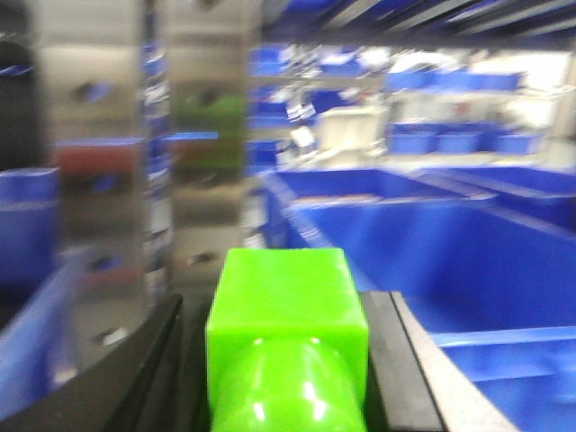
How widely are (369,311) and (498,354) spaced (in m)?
0.212

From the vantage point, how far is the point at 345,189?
1202 millimetres

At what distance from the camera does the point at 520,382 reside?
279mm

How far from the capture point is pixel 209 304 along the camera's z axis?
11.1 cm

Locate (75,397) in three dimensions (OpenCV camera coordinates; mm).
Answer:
(-33, 33, 72)

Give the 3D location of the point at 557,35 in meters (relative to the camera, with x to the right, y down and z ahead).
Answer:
(0.651, -0.374, 1.033)

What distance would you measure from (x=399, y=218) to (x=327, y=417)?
64.6 cm

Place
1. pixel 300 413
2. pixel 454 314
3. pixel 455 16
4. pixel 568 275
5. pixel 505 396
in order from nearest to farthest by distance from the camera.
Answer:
pixel 300 413 → pixel 505 396 → pixel 568 275 → pixel 454 314 → pixel 455 16

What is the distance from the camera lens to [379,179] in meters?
1.103

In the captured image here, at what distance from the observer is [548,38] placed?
1.031 m

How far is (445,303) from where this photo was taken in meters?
0.707

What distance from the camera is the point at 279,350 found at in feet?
0.282

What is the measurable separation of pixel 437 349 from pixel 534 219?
0.862 m

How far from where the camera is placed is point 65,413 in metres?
0.068

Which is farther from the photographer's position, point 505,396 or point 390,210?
point 390,210

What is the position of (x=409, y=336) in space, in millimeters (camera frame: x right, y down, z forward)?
(27, 29, 92)

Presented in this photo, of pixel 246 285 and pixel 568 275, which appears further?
pixel 568 275

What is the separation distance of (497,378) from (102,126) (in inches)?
10.79

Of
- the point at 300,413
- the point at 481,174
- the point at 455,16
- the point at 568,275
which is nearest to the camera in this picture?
the point at 300,413

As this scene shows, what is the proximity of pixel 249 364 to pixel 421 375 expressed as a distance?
0.103 ft

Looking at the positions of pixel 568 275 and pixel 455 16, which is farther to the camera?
pixel 455 16

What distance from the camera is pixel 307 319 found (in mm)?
89
